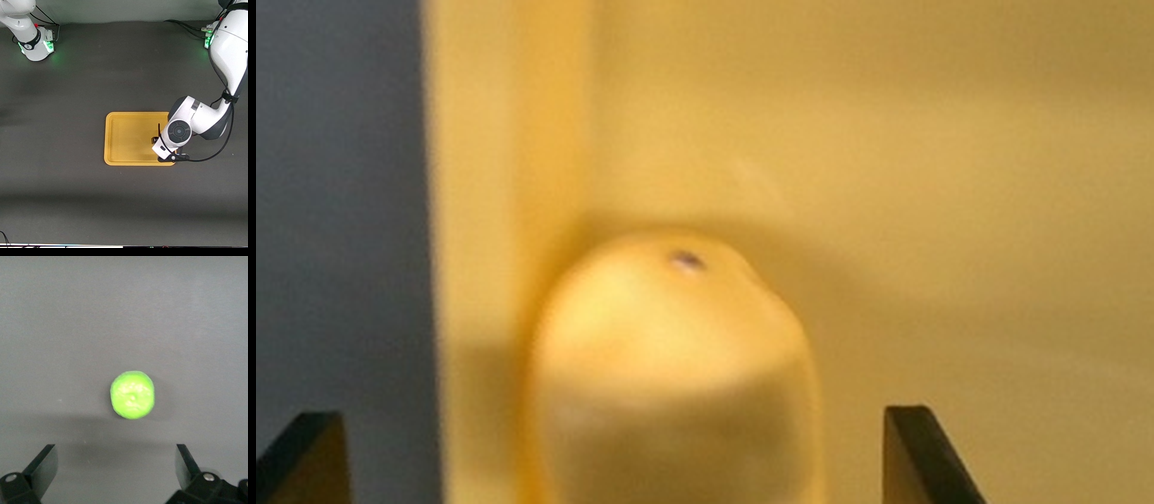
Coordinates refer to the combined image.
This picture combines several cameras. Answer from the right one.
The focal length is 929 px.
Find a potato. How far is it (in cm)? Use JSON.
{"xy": [674, 440], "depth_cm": 16.1}
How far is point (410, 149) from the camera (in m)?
0.20
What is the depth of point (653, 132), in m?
0.19
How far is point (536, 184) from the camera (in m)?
0.18
